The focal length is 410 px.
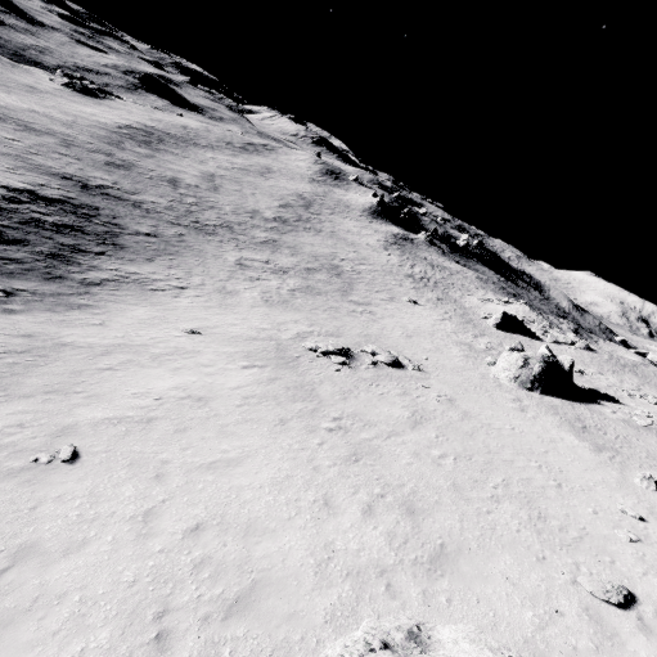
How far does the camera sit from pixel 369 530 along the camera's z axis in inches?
398

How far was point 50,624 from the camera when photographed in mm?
6988

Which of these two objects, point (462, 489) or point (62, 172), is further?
point (62, 172)

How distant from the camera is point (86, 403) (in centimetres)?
1332

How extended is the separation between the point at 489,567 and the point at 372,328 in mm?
23036

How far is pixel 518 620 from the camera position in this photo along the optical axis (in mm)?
8278

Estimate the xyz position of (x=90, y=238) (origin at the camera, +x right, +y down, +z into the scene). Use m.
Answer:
(-16.56, -6.37, 29.27)

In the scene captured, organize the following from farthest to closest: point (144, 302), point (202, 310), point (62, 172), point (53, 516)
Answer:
point (62, 172) → point (202, 310) → point (144, 302) → point (53, 516)

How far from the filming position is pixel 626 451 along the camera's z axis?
1763 centimetres

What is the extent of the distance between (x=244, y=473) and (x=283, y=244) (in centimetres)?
4423

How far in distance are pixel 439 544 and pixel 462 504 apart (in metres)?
2.11

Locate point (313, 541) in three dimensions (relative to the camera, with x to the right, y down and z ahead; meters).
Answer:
(-0.32, 4.74, 9.50)

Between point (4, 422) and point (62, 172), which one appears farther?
point (62, 172)

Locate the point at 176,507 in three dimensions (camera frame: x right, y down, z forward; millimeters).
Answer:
(-3460, 4078, 9882)

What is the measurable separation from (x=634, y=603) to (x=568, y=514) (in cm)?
310

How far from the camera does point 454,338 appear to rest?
1424 inches

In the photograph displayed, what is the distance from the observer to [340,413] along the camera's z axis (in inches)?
640

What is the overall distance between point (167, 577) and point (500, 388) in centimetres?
2043

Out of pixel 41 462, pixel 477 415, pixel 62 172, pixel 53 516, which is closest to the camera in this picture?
pixel 53 516

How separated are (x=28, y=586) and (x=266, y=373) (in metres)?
11.8

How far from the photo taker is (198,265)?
3452 cm

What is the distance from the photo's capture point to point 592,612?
879 centimetres

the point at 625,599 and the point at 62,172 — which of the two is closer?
the point at 625,599
